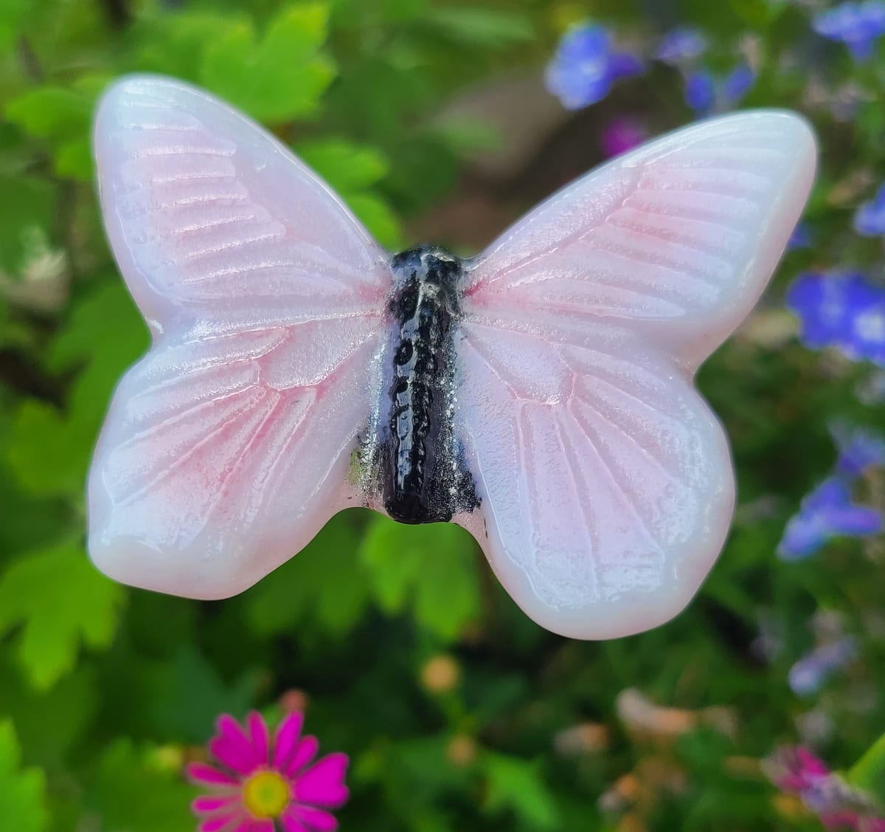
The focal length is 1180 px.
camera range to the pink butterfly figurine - 5.4 inches
